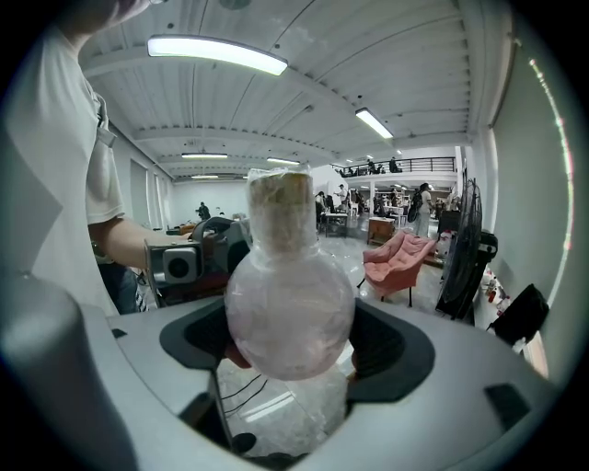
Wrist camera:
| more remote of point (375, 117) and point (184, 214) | Point (184, 214). |
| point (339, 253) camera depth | 3.40 m. |
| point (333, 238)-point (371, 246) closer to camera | Point (371, 246). |
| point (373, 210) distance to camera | 4.91 m. |
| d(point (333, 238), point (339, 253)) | 1.41 m. |
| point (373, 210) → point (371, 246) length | 1.98 m. |
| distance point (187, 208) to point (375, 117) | 6.65 m. |
